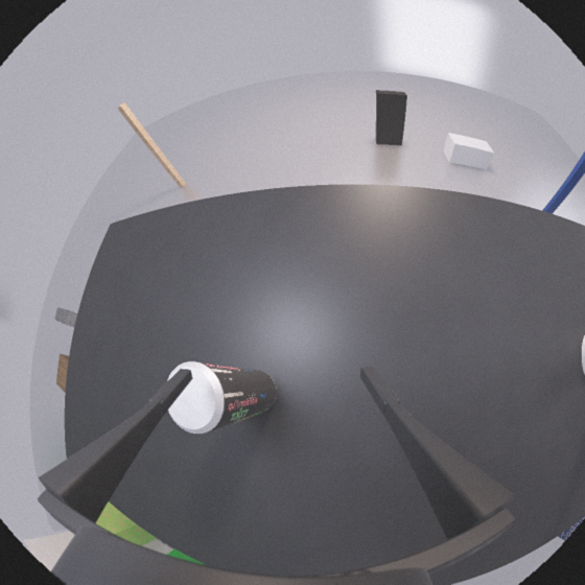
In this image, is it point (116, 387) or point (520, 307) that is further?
point (116, 387)

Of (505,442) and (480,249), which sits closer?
(505,442)

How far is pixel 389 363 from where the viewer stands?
0.780 ft

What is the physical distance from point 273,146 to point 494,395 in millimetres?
2328

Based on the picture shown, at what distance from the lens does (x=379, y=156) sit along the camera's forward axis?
5.185ft

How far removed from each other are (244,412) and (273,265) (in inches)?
7.82

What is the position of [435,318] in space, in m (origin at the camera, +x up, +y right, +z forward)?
(-0.031, 0.174, 0.242)

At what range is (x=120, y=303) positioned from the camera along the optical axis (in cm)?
36.4

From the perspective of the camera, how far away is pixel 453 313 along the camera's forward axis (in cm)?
23.7

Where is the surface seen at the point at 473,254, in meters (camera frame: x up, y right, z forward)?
(0.055, 0.260, 0.254)

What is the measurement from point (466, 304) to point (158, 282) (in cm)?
47.5

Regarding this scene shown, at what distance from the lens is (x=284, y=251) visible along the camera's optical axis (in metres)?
0.318

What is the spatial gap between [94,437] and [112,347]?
0.209m

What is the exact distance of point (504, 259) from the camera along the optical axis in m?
0.239

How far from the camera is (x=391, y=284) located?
269mm

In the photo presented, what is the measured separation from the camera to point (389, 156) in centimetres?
156.3

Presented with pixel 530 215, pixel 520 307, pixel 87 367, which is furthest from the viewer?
pixel 87 367
